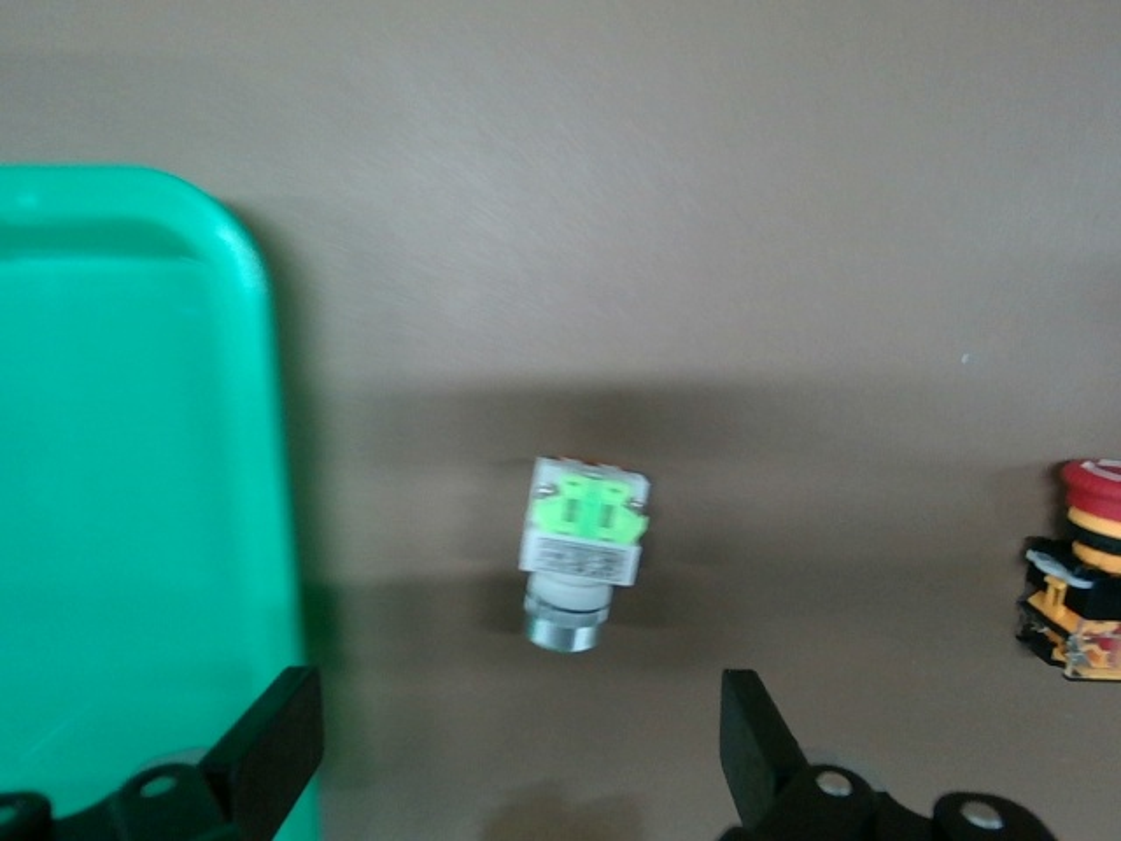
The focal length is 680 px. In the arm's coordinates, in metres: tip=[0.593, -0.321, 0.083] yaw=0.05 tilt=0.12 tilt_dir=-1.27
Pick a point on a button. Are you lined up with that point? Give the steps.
Button: at (584, 544)
Going straight down, the gripper lands at: (529, 574)
Error right in the image ~ 0.019 m
Error up in the image ~ 0.011 m
Image right, in the arm's axes = (cos(yaw), sin(yaw)) = (cos(0.05), sin(0.05)) = (0.999, 0.050)
Image up, in the arm's axes = (-sin(yaw), cos(yaw)) = (-0.050, 0.999)
Move = error right * image right + error up * image up = 0.019 * (0.999, 0.050) + 0.011 * (-0.050, 0.999) = (0.018, 0.012) m
Target = tip + move = (0.593, -0.321) + (0.018, 0.012) = (0.611, -0.309) m
Distance to move = sqrt(0.018**2 + 0.012**2) = 0.022 m
Lined up (within 0.02 m)? 0.022 >= 0.02, so no
